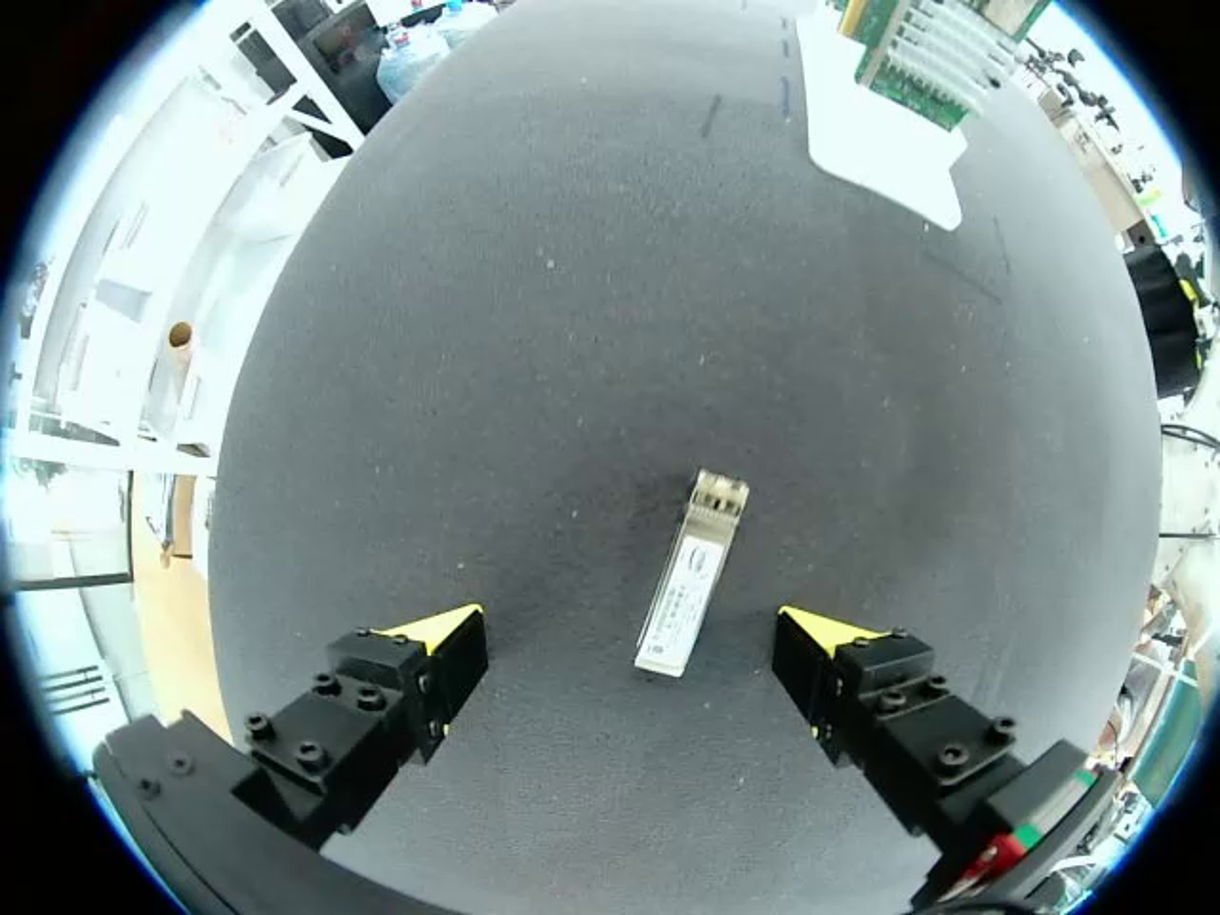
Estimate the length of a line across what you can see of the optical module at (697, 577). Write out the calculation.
True size ≈ 1.4 cm
Edges: (665, 566), (716, 584)
Size in pixels = √((716 - 665)² + (584 - 566)²) = 54 px
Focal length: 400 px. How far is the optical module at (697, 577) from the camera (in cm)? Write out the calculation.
Depth = focal length · true size / size in pixels = 400 · 1.4 / 54 = 10.4 cm
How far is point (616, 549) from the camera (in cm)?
10.9
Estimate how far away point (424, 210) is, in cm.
12.1
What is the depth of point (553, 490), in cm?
11.1
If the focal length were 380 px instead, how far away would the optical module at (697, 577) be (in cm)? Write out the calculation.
Depth = focal length · true size / size in pixels = 380 · 1.4 / 54 = 9.9 cm
